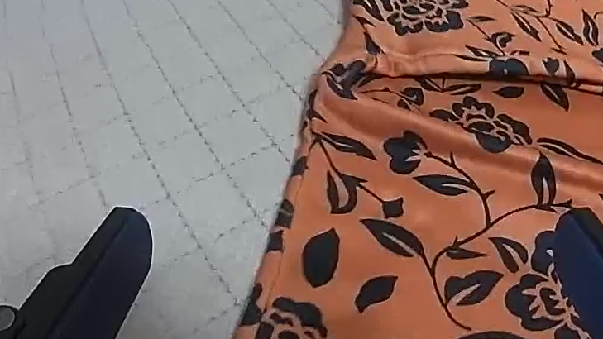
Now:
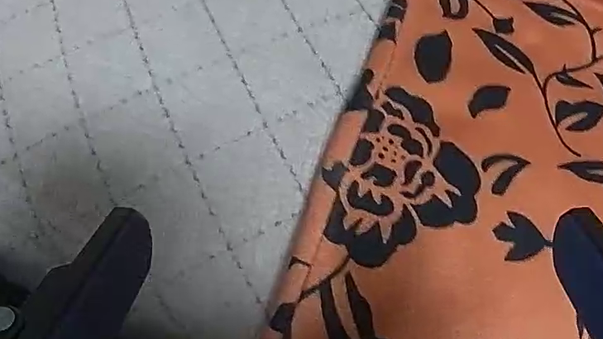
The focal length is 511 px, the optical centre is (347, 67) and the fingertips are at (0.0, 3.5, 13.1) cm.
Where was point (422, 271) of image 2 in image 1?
out of view
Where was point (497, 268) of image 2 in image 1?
out of view
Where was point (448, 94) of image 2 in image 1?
[335, 294]
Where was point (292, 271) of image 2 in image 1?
out of view
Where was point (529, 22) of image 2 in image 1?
[420, 199]
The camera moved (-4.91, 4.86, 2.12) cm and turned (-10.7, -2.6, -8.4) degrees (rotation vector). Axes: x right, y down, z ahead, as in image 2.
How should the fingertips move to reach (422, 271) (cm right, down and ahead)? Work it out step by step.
Match in image 1: out of view, so can't triangulate
Depth: about 16.5 cm
Right of the camera: about 2.6 cm
Down from the camera: about 7.0 cm
From the fingertips = (right, down, depth) - fingertips = (2.6, 7.0, 16.5) - (0.0, 3.5, 13.1) = (2.6, 3.5, 3.4) cm
Between the fingers? no
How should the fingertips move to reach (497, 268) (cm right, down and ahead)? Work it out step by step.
Match in image 1: out of view, so can't triangulate
Depth: about 16.8 cm
Right of the camera: about 5.4 cm
Down from the camera: about 7.2 cm
From the fingertips = (right, down, depth) - fingertips = (5.4, 7.2, 16.8) - (0.0, 3.5, 13.1) = (5.4, 3.7, 3.7) cm
Between the fingers? no
